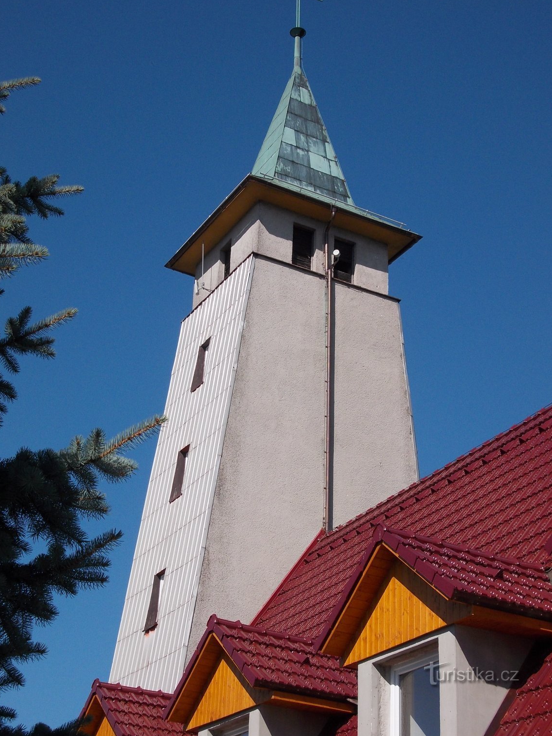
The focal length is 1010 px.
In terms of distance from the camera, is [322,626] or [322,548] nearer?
[322,626]

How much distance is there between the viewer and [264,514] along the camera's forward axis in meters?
16.0

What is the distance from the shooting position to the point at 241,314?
1803cm

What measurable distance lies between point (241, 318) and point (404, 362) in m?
3.54

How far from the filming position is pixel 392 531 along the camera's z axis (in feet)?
27.2

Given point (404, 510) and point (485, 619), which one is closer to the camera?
point (485, 619)

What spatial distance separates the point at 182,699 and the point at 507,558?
4077mm

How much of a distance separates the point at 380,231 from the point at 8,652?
15.0 meters

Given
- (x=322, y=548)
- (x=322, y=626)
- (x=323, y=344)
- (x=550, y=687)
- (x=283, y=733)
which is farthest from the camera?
(x=323, y=344)

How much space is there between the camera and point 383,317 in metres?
19.8

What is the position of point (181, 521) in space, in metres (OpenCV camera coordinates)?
(-1.55, 2.53, 16.60)

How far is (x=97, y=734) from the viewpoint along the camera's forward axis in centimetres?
1205

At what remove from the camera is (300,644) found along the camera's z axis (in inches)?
390

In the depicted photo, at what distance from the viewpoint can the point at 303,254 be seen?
65.6ft

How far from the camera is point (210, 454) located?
54.7 ft

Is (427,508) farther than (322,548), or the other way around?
(322,548)

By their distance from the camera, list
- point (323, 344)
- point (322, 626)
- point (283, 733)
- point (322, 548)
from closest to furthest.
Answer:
1. point (283, 733)
2. point (322, 626)
3. point (322, 548)
4. point (323, 344)

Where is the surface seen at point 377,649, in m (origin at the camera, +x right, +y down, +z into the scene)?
(0.85, 2.34, 8.38)

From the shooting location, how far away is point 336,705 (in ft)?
30.4

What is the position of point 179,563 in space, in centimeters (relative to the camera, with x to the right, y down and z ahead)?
(-152, 309, 1591)

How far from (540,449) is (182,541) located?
22.7 feet

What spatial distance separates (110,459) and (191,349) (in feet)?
40.2

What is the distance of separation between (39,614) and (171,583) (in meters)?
8.72
